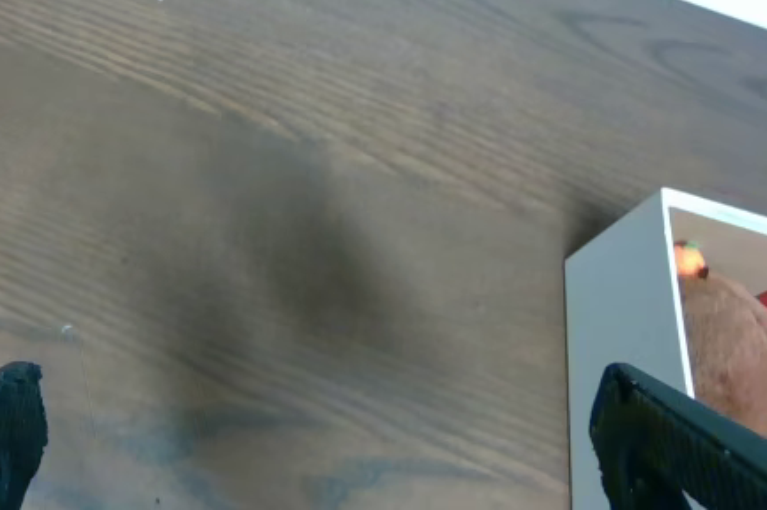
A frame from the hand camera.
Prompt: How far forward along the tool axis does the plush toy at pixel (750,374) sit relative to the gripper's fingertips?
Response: 16.3 centimeters

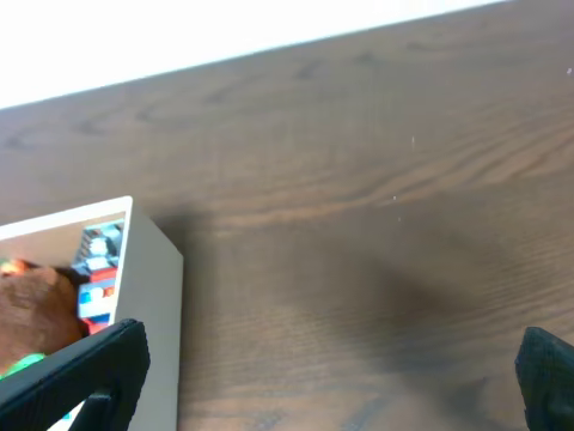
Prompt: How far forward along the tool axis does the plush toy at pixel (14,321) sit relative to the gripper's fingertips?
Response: 15.6 centimeters

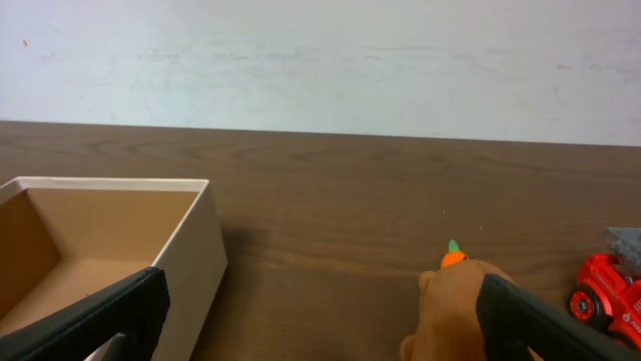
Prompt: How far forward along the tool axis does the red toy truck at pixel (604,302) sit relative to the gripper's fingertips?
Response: 11.3 centimeters

